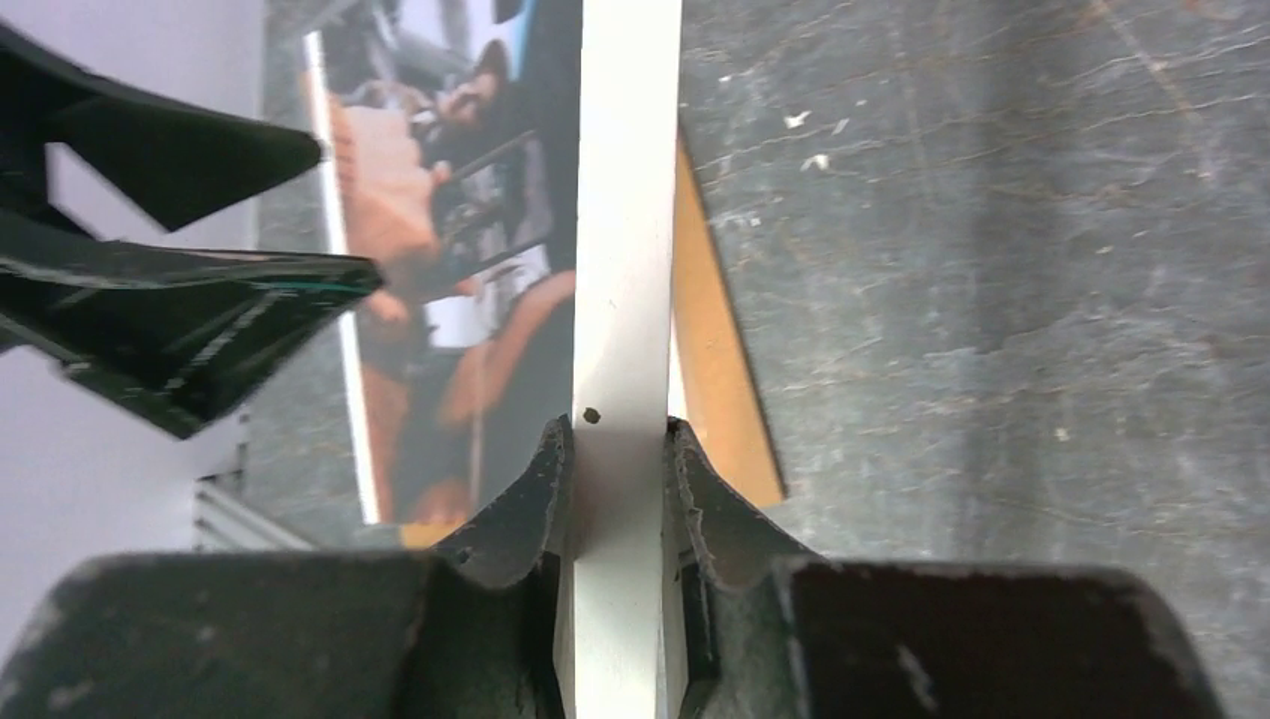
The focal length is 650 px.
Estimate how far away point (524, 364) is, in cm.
41.3
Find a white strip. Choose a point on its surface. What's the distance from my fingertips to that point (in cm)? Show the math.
Where the fingertips would meet: at (624, 434), depth ~ 15.0 cm
White strip: at (614, 590), depth ~ 12.2 cm
Forward = object depth - fingertip depth = 12.2 - 15.0 = -2.8 cm
Right of the fingertips ~ -0.2 cm
Down from the fingertips ~ 2.7 cm
Straight-line distance = sqrt(forward**2 + right**2 + down**2) = sqrt((-2.8)**2 + (-0.2)**2 + 2.7**2) = 3.9 cm
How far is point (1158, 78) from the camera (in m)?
0.241
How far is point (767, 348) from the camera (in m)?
0.328
